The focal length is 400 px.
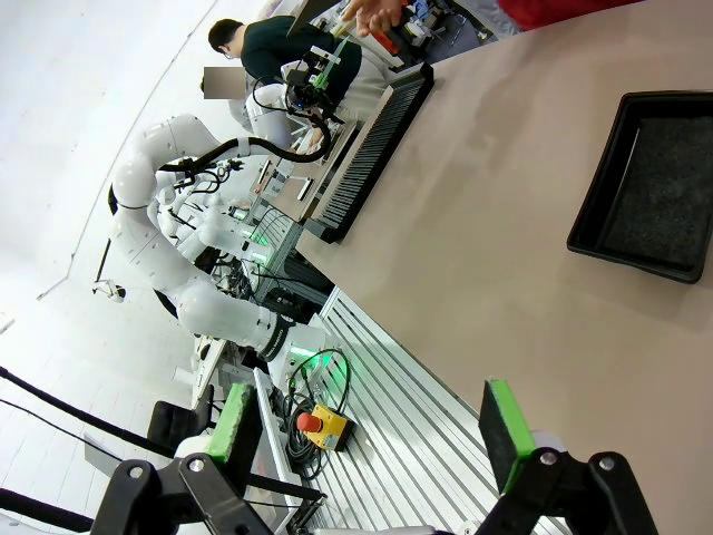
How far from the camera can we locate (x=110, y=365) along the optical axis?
3666 millimetres

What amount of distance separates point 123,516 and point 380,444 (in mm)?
676

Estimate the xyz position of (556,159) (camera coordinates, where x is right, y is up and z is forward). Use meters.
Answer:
(0.236, 0.138, 0.421)

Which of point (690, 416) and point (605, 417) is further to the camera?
point (605, 417)

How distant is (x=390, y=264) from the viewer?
656 mm

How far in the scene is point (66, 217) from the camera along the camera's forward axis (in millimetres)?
4263

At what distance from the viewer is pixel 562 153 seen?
0.416 metres

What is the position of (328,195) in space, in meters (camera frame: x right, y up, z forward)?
(-0.084, 0.231, 1.126)

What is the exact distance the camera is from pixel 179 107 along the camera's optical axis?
4.422 m

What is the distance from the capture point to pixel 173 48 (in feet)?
13.404

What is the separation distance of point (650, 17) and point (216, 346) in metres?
2.255

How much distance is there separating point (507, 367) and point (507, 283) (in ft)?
0.313

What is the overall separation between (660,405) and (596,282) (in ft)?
0.428

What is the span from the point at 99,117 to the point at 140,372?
10.445 ft

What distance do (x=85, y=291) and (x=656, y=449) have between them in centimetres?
584.4

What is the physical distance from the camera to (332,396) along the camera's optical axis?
914mm

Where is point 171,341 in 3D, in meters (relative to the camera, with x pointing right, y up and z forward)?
(-2.523, -0.877, 4.973)

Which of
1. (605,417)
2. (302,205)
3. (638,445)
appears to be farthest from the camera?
(302,205)

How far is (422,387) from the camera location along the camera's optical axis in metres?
0.678

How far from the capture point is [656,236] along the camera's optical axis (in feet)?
0.868

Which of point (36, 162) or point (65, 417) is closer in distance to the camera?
point (65, 417)

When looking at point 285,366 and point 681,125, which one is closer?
point 681,125

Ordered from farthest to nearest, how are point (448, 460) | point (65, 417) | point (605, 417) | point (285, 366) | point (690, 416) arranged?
point (65, 417), point (285, 366), point (448, 460), point (605, 417), point (690, 416)
